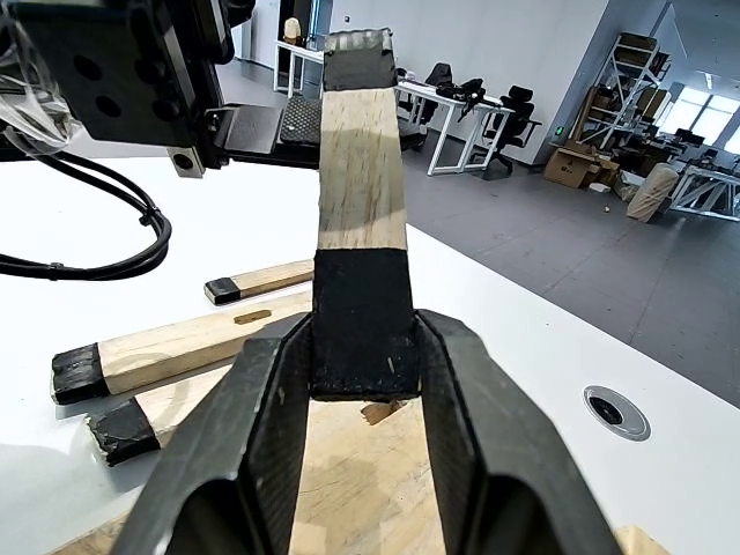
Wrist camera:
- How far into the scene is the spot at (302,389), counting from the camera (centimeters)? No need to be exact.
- ~9 cm.
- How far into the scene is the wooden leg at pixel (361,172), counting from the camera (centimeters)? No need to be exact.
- ~12 cm.
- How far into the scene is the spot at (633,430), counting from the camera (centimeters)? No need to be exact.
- ~31 cm.
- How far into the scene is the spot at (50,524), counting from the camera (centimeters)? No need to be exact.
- ~17 cm.
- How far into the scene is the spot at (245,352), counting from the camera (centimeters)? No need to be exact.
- ~8 cm.
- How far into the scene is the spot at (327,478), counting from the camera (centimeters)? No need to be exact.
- ~19 cm.
